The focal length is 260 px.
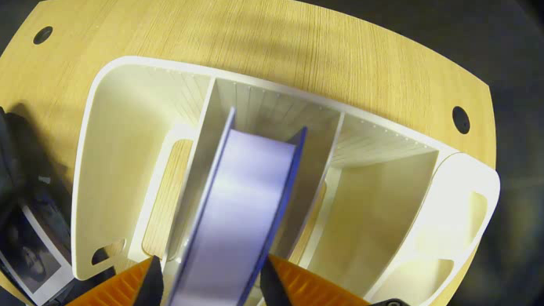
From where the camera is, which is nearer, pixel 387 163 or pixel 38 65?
pixel 387 163

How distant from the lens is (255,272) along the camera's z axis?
8.5 cm

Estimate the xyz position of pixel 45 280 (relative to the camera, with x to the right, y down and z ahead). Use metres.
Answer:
(-0.303, 0.210, 0.204)

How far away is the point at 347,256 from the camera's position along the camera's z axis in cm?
23.2

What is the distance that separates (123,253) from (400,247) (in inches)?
12.29

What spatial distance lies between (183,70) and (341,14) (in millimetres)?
368

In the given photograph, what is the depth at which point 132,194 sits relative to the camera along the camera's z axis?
25.0 cm

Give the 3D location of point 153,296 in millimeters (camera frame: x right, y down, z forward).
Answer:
(-53, 81, 96)

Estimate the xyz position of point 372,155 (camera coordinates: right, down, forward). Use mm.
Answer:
(93, 2, 219)

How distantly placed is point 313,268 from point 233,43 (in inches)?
14.33

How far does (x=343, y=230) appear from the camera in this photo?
0.876 feet

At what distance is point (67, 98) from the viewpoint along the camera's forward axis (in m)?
0.301

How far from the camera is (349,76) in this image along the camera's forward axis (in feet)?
1.142

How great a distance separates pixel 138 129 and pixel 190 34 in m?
0.218

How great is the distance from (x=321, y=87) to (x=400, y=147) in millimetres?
194

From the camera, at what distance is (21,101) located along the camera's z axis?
289 mm

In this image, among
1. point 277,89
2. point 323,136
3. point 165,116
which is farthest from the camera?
point 165,116

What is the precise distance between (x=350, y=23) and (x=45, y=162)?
0.561 m

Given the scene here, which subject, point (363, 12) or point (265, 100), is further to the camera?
point (363, 12)

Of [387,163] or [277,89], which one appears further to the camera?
[387,163]

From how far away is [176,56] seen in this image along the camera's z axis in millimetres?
328

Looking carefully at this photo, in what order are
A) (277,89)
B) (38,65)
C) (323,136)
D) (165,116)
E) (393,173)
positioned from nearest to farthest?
(277,89) < (323,136) < (393,173) < (165,116) < (38,65)

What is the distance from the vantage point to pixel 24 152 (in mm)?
238
